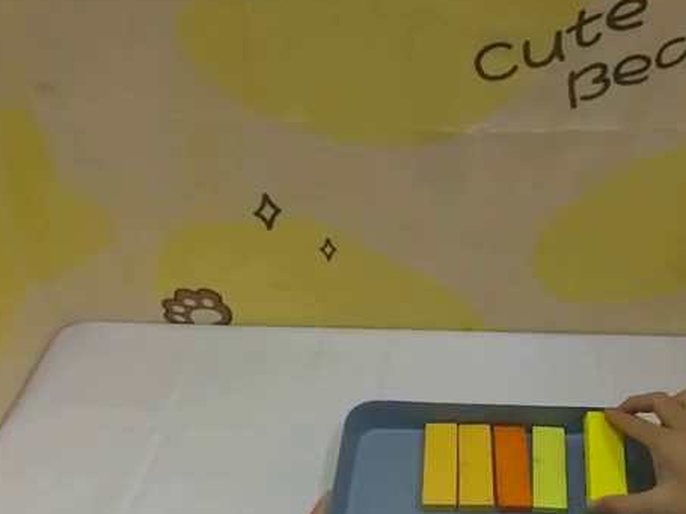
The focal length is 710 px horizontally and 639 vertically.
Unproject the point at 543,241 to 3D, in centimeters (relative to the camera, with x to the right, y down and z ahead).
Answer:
(19.0, -1.7, 65.6)

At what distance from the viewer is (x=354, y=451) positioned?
2.158ft

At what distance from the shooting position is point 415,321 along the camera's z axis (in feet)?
2.523

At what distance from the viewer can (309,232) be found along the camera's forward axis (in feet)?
2.278

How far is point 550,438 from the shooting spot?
61.7cm

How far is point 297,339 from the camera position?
0.770 meters

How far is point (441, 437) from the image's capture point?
639mm

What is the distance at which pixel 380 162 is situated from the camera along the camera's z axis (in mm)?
623

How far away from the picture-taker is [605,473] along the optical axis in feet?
1.757

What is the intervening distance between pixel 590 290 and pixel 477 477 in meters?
0.236

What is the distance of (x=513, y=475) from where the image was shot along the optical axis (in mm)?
593

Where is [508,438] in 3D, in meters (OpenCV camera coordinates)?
(0.151, 0.184, 0.624)

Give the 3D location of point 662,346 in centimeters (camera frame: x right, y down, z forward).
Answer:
(34.0, 10.5, 71.5)
